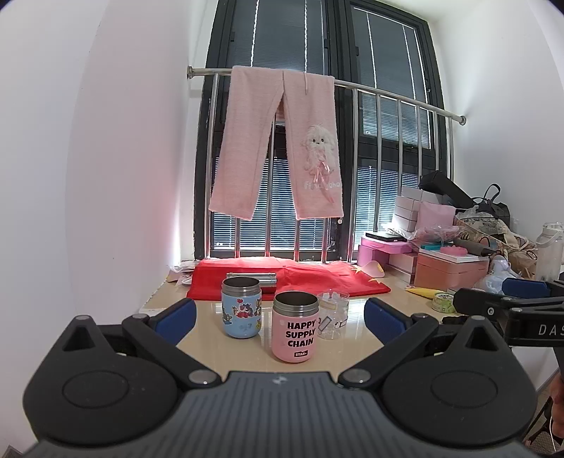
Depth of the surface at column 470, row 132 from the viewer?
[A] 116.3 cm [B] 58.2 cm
A

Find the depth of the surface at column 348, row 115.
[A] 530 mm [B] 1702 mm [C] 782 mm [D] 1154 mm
D

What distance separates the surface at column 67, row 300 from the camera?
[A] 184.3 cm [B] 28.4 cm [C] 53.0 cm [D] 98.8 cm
B

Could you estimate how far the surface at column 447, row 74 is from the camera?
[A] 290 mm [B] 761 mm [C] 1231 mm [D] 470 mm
C

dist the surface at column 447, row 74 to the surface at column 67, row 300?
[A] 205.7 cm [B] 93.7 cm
A

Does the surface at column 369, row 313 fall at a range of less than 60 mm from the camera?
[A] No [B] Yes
A

